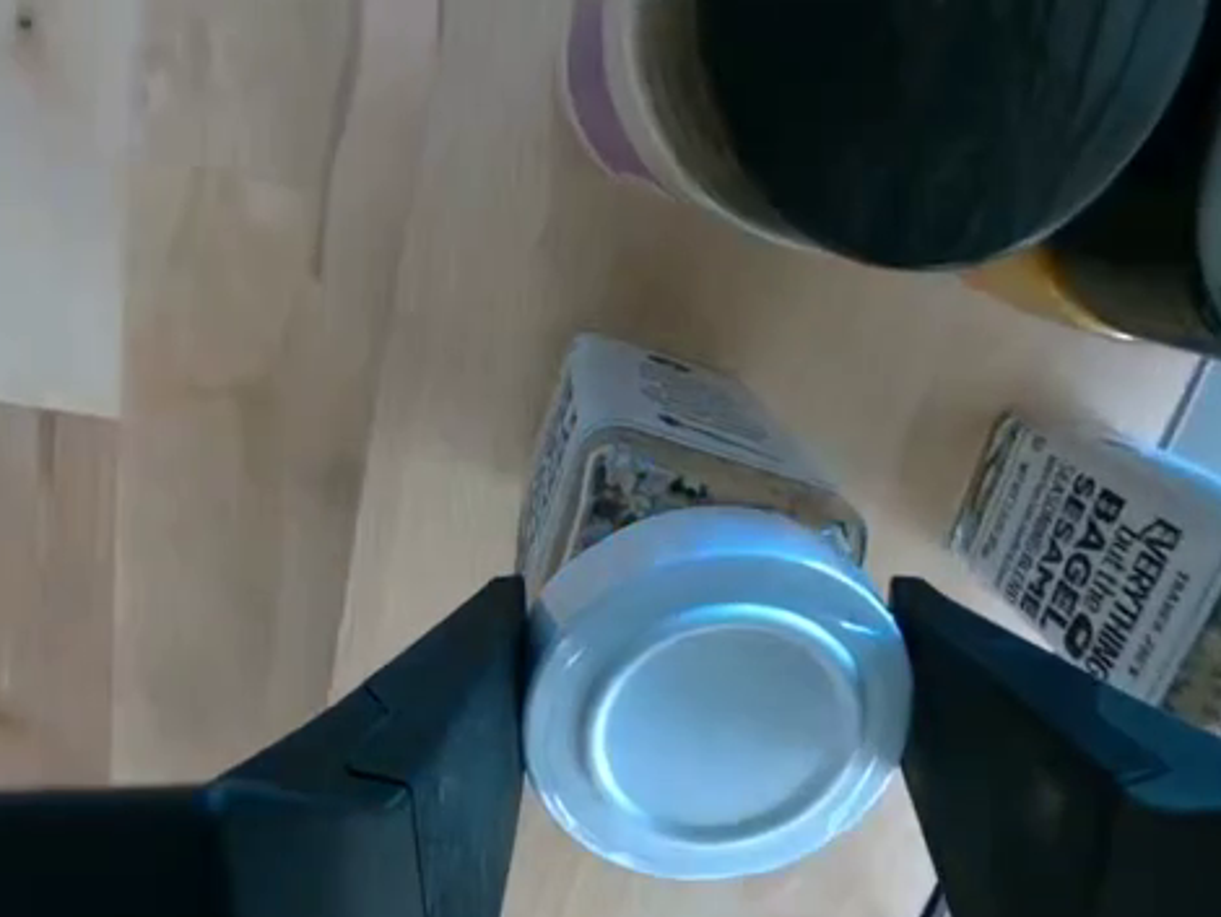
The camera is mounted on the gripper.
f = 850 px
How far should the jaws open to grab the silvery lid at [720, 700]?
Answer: about 1.6 inches
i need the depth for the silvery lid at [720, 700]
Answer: about 3.6 inches
